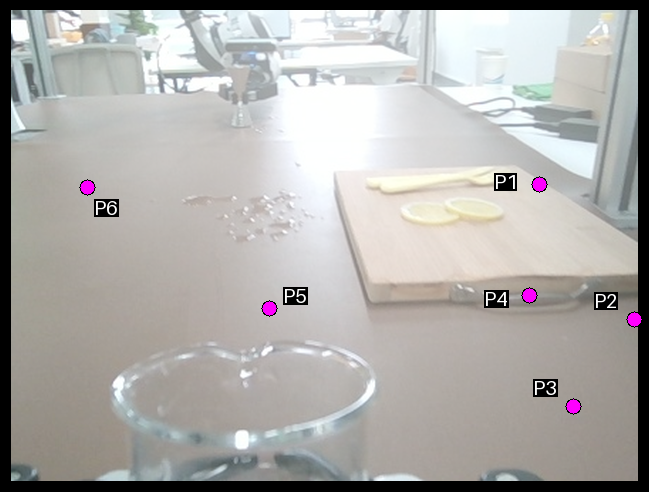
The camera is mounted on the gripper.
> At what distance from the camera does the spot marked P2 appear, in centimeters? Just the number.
39
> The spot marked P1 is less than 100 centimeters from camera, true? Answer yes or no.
yes
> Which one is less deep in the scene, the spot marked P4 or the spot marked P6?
spot marked P4
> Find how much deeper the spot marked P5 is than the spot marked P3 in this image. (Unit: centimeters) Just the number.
11
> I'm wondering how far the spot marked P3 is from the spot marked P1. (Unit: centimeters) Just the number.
39
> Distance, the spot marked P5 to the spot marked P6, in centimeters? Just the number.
44
